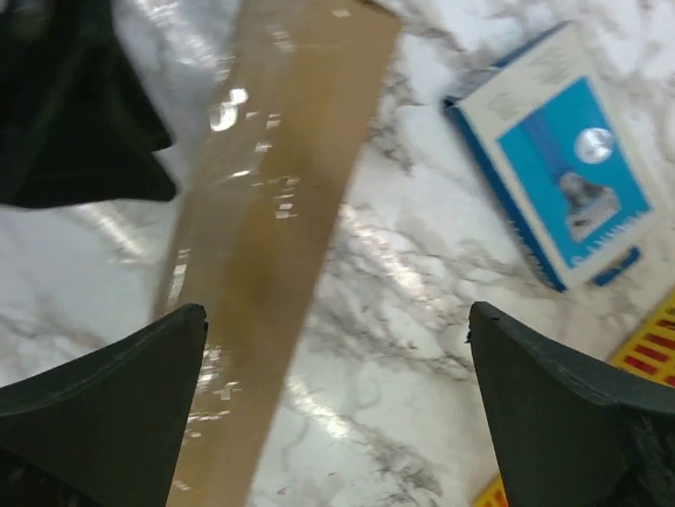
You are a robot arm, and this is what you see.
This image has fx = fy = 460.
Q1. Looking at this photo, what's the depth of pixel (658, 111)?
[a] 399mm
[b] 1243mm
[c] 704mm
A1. a

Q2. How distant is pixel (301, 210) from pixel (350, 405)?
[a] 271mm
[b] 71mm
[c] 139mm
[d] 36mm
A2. a

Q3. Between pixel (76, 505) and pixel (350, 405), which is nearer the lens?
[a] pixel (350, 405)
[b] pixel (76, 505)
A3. b

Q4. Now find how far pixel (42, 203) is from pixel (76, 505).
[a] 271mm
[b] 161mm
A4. b

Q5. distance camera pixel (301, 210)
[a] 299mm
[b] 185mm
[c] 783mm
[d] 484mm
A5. b

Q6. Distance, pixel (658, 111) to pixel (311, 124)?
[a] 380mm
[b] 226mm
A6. a

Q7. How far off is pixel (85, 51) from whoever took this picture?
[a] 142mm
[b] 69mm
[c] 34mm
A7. a

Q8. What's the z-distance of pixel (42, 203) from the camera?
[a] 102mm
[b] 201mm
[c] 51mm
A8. b

